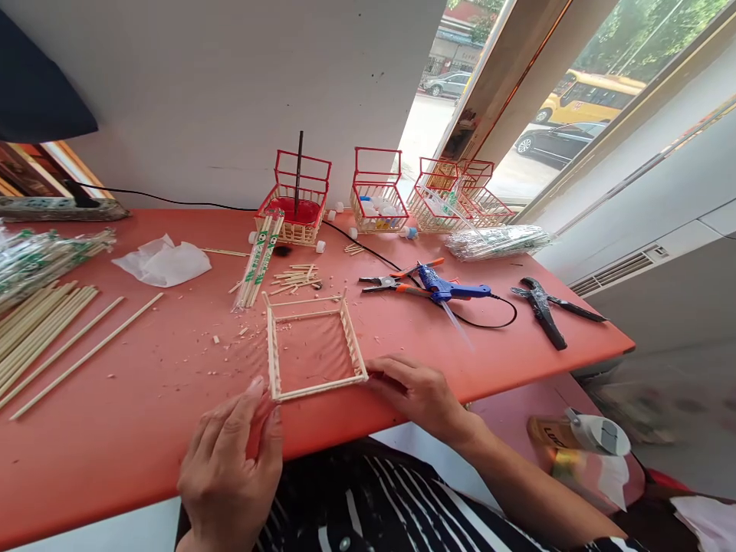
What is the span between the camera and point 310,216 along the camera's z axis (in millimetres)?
475

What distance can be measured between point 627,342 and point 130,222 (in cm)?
96.6

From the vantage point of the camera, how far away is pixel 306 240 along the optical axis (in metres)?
0.454

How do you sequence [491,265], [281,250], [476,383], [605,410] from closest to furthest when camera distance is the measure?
[476,383] → [281,250] → [491,265] → [605,410]

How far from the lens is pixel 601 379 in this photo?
914 millimetres

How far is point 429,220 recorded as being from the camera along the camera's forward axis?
54.0cm

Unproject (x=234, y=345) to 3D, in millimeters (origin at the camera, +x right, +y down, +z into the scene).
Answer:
(-173, 119, 317)

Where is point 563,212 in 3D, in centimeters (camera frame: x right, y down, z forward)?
(81.7, -35.4, 101.6)

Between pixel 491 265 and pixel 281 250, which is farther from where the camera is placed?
pixel 491 265

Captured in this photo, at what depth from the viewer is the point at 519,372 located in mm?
353

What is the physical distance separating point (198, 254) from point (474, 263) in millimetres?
523

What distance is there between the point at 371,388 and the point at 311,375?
7.8 centimetres

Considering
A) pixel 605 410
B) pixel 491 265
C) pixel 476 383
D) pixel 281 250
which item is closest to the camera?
pixel 476 383

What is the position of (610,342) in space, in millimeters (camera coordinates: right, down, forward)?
(435, 158, 432)

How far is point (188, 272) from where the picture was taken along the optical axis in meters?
0.379

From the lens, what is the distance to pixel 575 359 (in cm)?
38.9

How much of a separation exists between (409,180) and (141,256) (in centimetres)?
59.8

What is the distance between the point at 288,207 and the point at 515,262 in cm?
52.3

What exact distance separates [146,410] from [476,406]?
72.0 centimetres

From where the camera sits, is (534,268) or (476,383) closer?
(476,383)

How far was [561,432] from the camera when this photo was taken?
523 millimetres

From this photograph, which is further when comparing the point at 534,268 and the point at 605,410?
the point at 605,410

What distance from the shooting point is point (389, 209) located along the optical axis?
50.5cm
